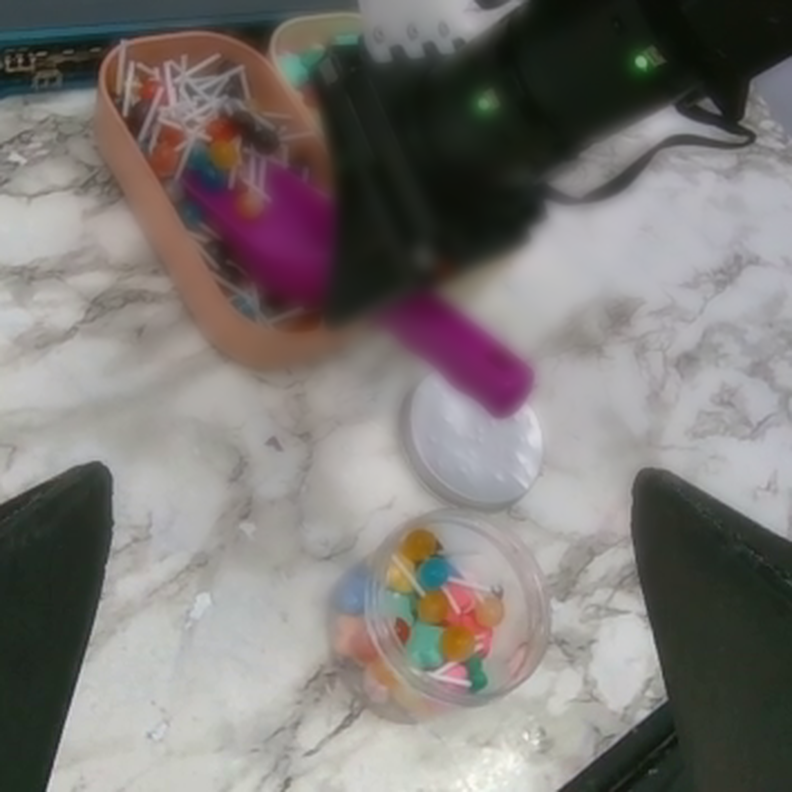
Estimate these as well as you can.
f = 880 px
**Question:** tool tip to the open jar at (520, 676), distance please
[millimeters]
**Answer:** 256 mm, roughly.

